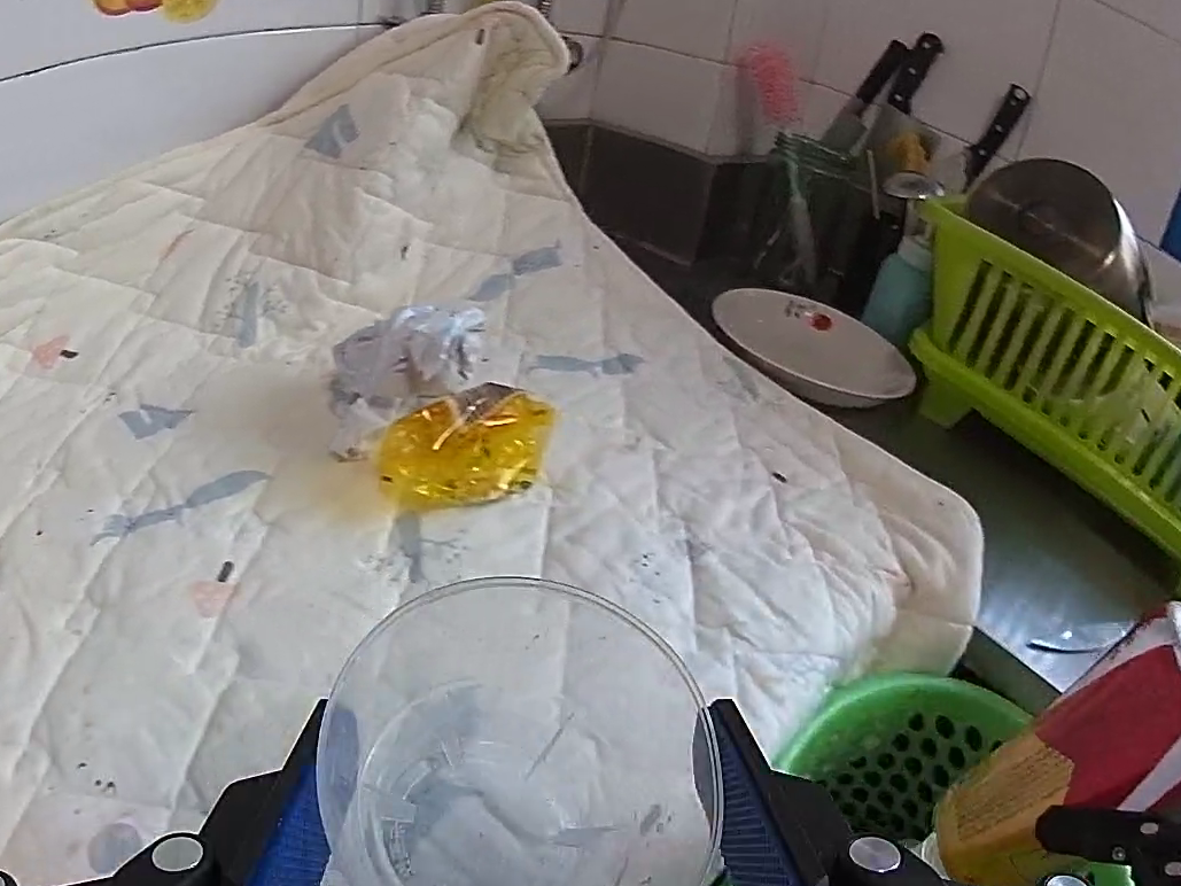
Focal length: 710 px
Prompt: Quick question, how long is the item at pixel (464, 458)? No need to be exact. Spell it out.
Response: ninety-four millimetres

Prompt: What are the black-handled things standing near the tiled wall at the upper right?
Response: Kitchen knives

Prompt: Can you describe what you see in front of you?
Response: I see a clear round cup in my gripper above a pale quilted cloth with a shiny yellow packet and a crumpled white wad on it, beside a kitchen counter with a plate, knives and a dish rack.

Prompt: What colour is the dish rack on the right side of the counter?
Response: The dish rack is bright lime green.

Prompt: The item at pixel (464, 458) — how wide is it in reality? No need to be exact. Spell it out.
Response: fifty-six millimetres

